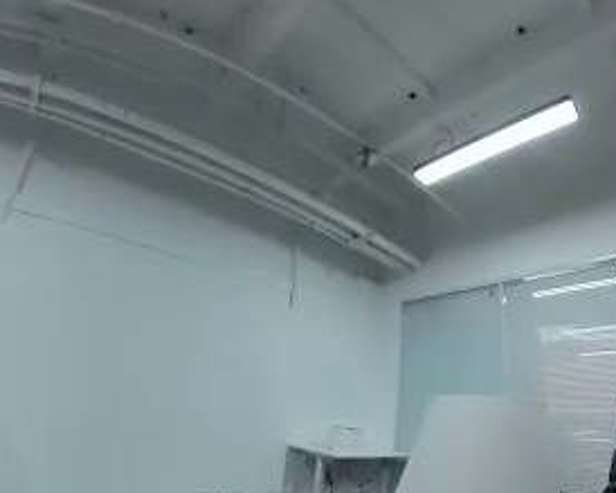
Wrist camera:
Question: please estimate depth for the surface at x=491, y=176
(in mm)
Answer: Roughly 3495 mm

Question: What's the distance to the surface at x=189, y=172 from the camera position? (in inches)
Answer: Roughly 96.3 in

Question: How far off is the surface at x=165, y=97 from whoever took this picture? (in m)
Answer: Roughly 2.686 m

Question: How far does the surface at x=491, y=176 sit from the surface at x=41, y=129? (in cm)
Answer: Roughly 401.4 cm

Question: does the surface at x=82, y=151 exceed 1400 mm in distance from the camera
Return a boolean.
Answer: True

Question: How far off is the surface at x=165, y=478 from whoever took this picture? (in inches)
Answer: Roughly 71.3 in

